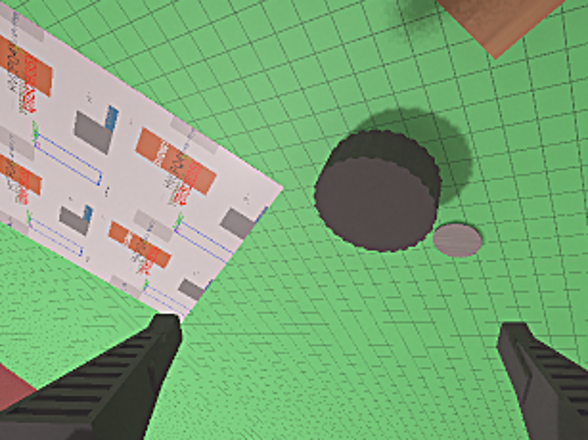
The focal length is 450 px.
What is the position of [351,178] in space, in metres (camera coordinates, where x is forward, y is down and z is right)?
(0.196, -0.019, 0.026)

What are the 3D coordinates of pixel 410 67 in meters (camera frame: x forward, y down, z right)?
(0.175, -0.062, 0.048)

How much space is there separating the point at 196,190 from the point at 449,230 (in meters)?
0.148

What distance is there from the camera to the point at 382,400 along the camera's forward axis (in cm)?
37.6

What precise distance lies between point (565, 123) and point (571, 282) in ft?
0.312

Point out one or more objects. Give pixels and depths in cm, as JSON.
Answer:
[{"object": "cap", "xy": [380, 192], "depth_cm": 19.5}, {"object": "coin", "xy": [456, 240], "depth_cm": 22.6}]

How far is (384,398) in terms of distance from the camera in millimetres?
373

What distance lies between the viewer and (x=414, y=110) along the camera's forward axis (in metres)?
0.187

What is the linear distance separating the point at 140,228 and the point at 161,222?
0.074 feet

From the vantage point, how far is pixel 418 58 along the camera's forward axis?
0.172 metres

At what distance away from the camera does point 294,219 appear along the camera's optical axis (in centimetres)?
26.1

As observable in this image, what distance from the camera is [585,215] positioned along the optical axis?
0.629ft

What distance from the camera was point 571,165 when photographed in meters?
0.178

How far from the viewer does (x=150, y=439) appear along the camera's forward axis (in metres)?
0.693
